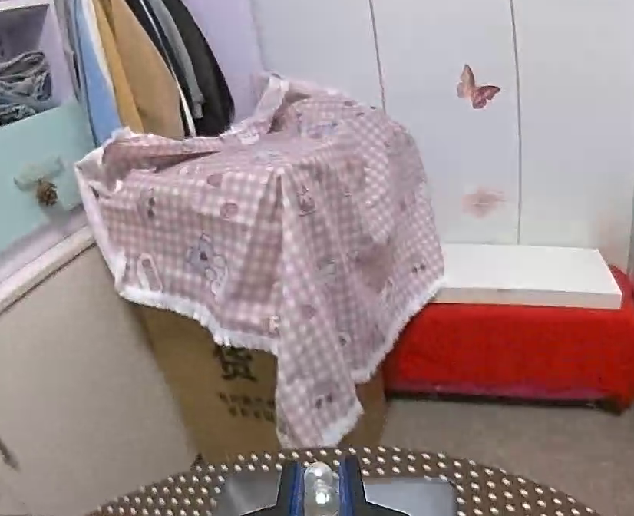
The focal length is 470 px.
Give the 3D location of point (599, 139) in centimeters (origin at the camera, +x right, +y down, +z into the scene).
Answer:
(83.0, -40.1, 122.2)

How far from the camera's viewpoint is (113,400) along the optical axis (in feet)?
3.120

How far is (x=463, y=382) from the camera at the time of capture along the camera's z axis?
1277 millimetres

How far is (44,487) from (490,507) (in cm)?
83.5

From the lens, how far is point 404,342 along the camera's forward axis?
1.276 m

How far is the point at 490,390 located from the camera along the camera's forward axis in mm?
1263

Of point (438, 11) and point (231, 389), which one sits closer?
point (231, 389)

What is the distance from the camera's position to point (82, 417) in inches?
33.77

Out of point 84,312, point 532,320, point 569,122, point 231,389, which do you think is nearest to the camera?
point 84,312

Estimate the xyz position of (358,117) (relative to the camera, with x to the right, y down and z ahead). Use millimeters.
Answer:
(103, -365, 1183)

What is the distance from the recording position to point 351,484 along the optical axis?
0.327ft

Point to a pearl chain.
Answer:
(322, 506)

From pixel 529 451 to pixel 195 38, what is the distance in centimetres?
150.4

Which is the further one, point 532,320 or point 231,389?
point 532,320

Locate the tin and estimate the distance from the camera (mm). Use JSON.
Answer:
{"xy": [434, 498], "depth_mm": 245}

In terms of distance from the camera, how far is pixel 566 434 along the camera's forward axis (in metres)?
1.150

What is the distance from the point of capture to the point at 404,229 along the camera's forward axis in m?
1.195

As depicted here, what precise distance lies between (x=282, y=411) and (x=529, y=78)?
3.746 ft

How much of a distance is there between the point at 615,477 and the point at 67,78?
67.04 inches
